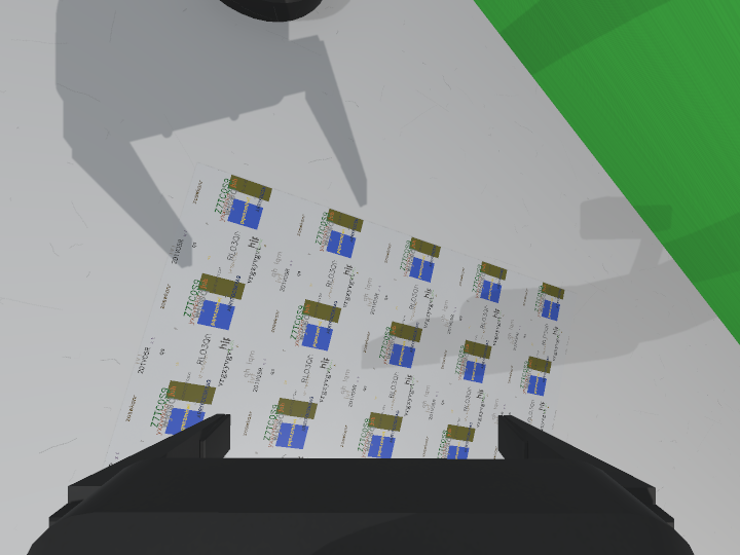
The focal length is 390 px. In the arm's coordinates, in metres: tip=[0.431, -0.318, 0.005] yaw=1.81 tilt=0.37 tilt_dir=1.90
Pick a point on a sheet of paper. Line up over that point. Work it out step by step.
Sheet of paper: pixel (336, 336)
Spot straight below the gripper: (310, 379)
Gap right in the picture ≈ 0.016 m
Gap up in the picture ≈ 0.025 m
Picture right, in the arm's axes = (cos(yaw), sin(yaw)) = (cos(1.81), sin(1.81)) = (-0.237, 0.972)
Picture up, in the arm's axes = (-sin(yaw), cos(yaw)) = (-0.972, -0.237)
Move = gap right × picture right + gap up × picture up = 0.016 × (-0.237, 0.972) + 0.025 × (-0.972, -0.237) = (-0.028, 0.010) m
Goal = tip + move = (0.431, -0.318) + (-0.028, 0.010) = (0.403, -0.308) m
Length of the move = √((-0.028)² + 0.010²) = 0.030 m
Lined up before moving (within 0.02 m)? 0.030 ≥ 0.02, so no
